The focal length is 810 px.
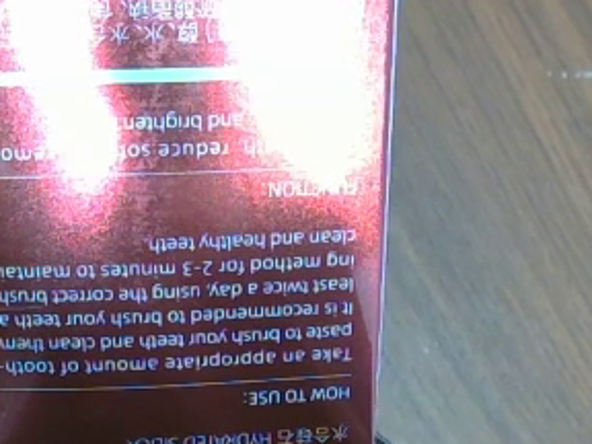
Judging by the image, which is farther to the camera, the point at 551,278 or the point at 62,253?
the point at 551,278

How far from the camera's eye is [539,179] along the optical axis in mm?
303

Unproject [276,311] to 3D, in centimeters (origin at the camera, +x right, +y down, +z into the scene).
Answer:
(-0.3, 1.2, 10.4)

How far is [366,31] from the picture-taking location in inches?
3.98

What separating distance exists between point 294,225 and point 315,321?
0.51 inches

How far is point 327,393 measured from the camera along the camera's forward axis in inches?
4.23

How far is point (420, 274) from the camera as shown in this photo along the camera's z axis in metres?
0.291

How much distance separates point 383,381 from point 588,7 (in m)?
0.152

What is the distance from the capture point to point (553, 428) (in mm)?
293

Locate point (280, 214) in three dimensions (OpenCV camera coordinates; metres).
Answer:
(-0.002, -0.001, 0.103)

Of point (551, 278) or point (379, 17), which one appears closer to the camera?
point (379, 17)

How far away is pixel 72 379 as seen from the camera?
0.101 meters

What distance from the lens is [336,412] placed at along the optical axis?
0.108 m

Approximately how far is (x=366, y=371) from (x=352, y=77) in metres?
0.038

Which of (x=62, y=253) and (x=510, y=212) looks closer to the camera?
(x=62, y=253)

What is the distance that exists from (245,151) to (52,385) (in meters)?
0.039

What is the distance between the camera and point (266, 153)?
0.101 meters

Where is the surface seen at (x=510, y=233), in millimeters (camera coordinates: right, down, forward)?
(75, 5, 299)

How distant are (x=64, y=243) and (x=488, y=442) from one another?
0.743 feet

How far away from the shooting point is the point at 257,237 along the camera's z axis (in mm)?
102

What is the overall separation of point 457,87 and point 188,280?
0.218 m
